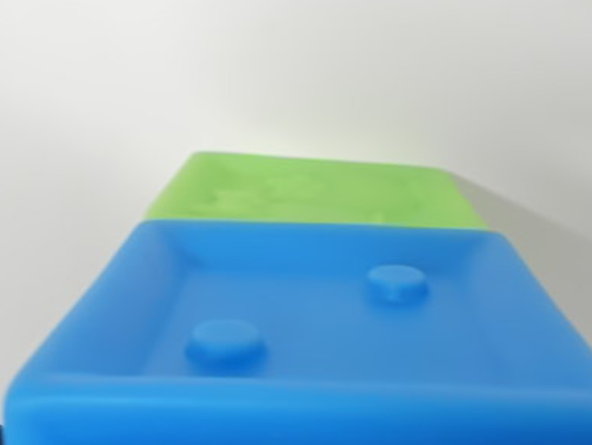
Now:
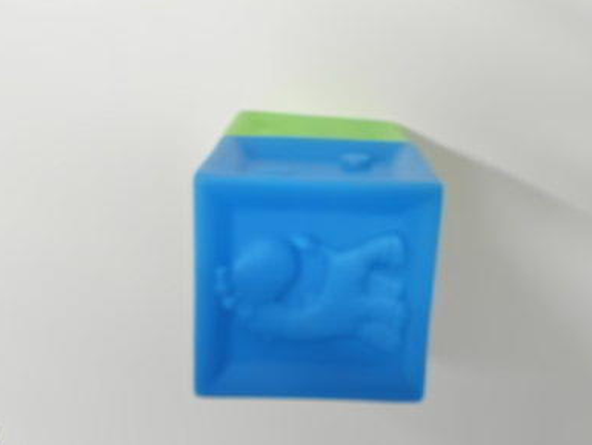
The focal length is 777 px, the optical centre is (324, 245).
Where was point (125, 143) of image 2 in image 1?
[9, 205]
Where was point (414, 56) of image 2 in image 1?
[479, 62]
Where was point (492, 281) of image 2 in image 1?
out of view
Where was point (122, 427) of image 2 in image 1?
out of view
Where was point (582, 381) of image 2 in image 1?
out of view
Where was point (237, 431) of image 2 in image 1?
out of view
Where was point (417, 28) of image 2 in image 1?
[485, 16]
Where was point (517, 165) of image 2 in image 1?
out of view
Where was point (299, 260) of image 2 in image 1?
out of view
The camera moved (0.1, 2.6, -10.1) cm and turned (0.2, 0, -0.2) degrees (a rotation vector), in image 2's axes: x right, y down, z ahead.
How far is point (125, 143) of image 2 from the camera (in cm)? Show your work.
Same point in image 1: (9, 205)
Lens distortion: small
Corrected for the turn = (9, 205) rotated by (-0.2, 0, 0.2) degrees = (9, 207)
Disparity in x = 9 - 125 = -116 px
Pixels from centre = 9 - 324 = -315 px
Depth = (focal length * move right - pixels from centre * move ahead) / disparity = (777 * 0.1 - (-315) * (-10.1)) / (-116) = (77.7 - 3181.5) / (-116) = -3103.8 / (-116) = 26.8 cm
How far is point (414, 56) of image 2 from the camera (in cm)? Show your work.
Same point in image 1: (479, 62)
Lens distortion: small
Corrected for the turn = (479, 62) rotated by (-0.2, 0, 0.2) degrees = (480, 65)
Disparity in x = 480 - 414 = 66 px
Pixels from centre = 480 - 324 = 156 px
Depth = (focal length * move right - pixels from centre * move ahead) / disparity = (777 * 0.1 - 156 * (-10.1)) / 66 = (77.7 - (-1575.6)) / 66 = 1653.3 / 66 = 25.1 cm
